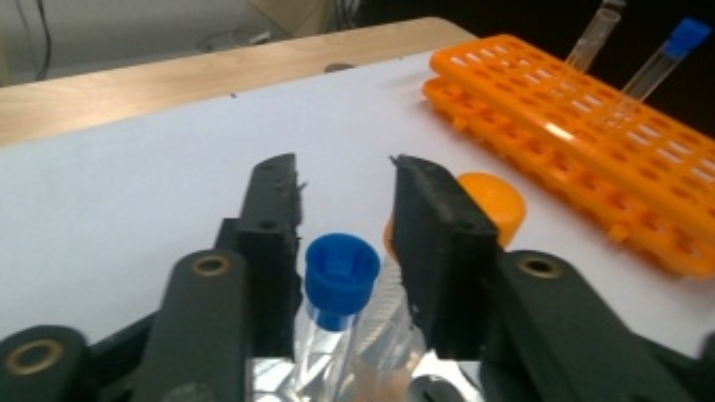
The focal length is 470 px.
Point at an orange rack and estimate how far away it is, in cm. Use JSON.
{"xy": [643, 172], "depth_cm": 30.5}
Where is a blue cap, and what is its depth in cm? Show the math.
Position in the image: (340, 257)
Edge pixels: (342, 234), (342, 328)
Span in pixels = 328 − 234 = 94 px
Physical span ≈ 1.8 cm
Distance = focal length × physical span / span in pixels = 470 × 1.8 / 94 = 9.0 cm
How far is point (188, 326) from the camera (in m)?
0.059
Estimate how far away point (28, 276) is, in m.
0.223
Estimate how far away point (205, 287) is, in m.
0.067
